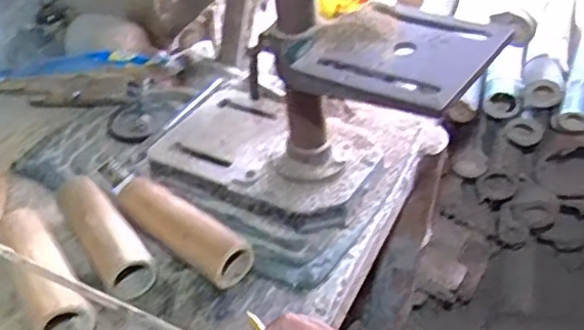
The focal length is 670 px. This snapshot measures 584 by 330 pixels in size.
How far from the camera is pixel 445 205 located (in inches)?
48.42

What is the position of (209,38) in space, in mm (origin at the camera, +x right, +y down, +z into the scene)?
(-144, -221, 1181)

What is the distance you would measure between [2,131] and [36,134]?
58mm

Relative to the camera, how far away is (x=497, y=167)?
48.07 inches

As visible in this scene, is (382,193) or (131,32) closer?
(382,193)

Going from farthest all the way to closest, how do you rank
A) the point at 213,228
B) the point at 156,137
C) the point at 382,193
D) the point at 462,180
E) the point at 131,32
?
the point at 462,180, the point at 131,32, the point at 156,137, the point at 382,193, the point at 213,228

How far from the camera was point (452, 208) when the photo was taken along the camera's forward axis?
48.50 inches

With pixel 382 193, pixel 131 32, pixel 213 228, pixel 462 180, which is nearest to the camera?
pixel 213 228

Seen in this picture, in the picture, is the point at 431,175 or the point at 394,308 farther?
the point at 394,308

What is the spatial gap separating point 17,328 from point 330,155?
397 mm

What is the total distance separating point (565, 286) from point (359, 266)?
776 mm

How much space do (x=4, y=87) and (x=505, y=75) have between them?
2.670 feet

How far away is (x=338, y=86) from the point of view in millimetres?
617

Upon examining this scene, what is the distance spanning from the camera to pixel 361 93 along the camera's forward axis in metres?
0.611

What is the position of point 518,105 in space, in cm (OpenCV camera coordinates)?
(37.5, -9.9, 110.3)

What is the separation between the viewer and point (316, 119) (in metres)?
0.768

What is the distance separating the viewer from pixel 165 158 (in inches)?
33.60

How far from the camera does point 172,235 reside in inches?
29.15

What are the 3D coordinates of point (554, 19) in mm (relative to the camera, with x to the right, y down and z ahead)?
(457, -252, 1162)

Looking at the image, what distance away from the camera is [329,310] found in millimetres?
703

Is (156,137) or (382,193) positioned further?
(156,137)

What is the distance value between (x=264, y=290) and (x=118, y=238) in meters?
0.169

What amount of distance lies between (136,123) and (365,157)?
34.4cm
